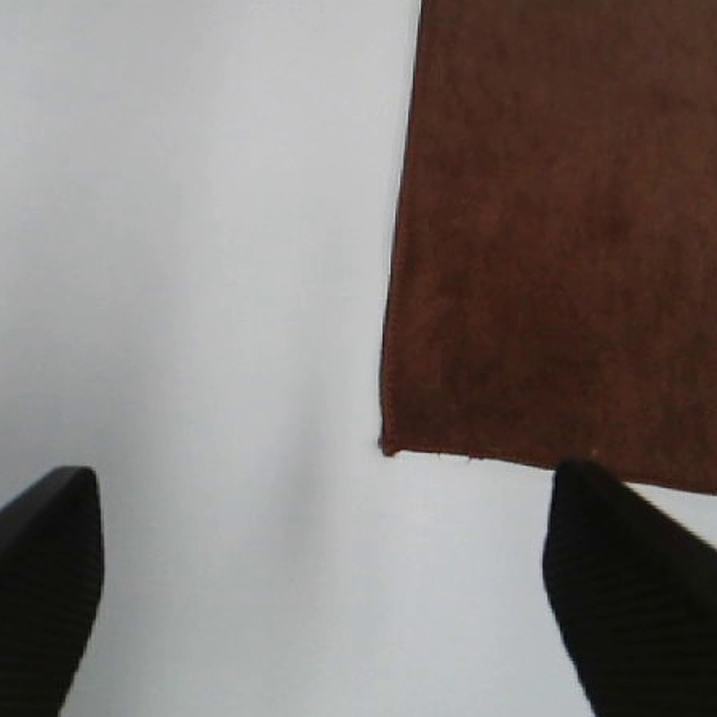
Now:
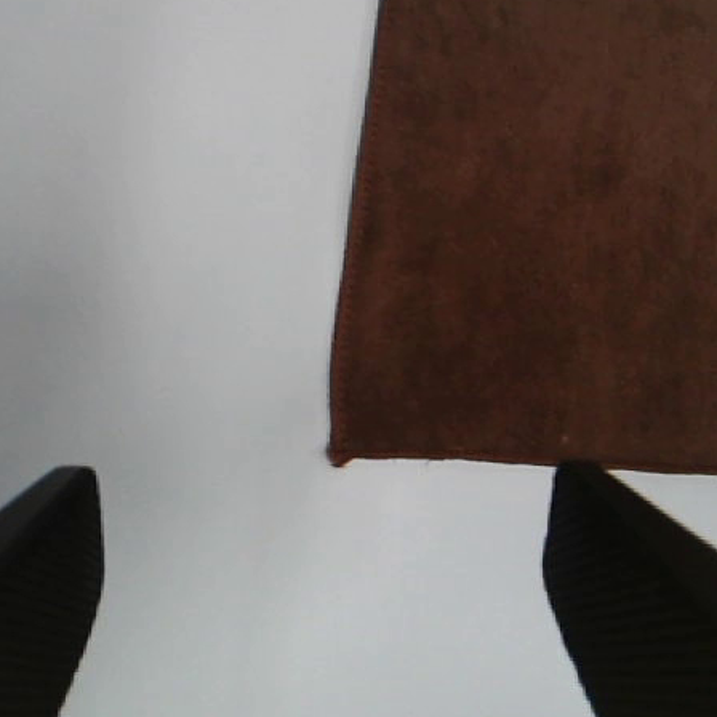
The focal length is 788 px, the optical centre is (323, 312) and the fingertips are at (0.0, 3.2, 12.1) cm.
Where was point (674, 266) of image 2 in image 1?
[686, 306]
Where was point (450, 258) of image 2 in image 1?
[480, 286]
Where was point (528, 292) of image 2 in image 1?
[552, 319]
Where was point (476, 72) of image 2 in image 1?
[495, 139]
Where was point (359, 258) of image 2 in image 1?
[402, 281]
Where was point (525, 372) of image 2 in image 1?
[553, 388]
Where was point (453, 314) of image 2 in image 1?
[486, 333]
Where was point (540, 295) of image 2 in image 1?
[562, 322]
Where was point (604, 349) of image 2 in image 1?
[625, 374]
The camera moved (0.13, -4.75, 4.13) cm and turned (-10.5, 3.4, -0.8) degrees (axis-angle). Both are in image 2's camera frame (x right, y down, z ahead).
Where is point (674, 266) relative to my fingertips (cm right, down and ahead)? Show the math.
Same point in image 1: (686, 306)
Lens distortion: small
Corrected for the turn = (686, 306) rotated by (10.5, -3.4, 0.8) degrees = (638, 166)
Disparity in y = 166 - 266 = -100 px
Pixels from centre = 166 - 312 = -146 px
Depth = (focal length * move down - pixels from centre * move ahead) / disparity = (788 * (-4.75) - (-146) * 4.13) / (-100) = (-3743 - (-602.98)) / (-100) = -3140.02 / (-100) = 31.4 cm
Right of the camera: about 13.8 cm
Down from the camera: about -1.8 cm
From the fingertips = (right, down, depth) - fingertips = (13.8, -1.8, 31.4) - (0.0, 3.2, 12.1) = (13.8, -5.0, 19.3) cm
Between the fingers? no
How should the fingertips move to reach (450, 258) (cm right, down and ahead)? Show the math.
Same point in image 1: (480, 286)
Lens distortion: small
Corrected for the turn = (480, 286) rotated by (10.5, -3.4, 0.8) degrees = (436, 142)
Disparity in y = 142 - 258 = -116 px
Pixels from centre = 142 - 312 = -170 px
Depth = (focal length * move down - pixels from centre * move ahead) / disparity = (788 * (-4.75) - (-170) * 4.13) / (-116) = (-3743 - (-702.1)) / (-116) = -3040.9 / (-116) = 26.2 cm
Right of the camera = (x - centre x) * depth / focal length = (450 - 323) * 26.2 / 788 = 4.2 cm
Down from the camera = (y - centre y) * depth / focal length = (258 - 312) * 26.2 / 788 = -1.8 cm
From the fingertips = (right, down, depth) - fingertips = (4.2, -1.8, 26.2) - (0.0, 3.2, 12.1) = (4.2, -5.0, 14.1) cm
Between the fingers? no
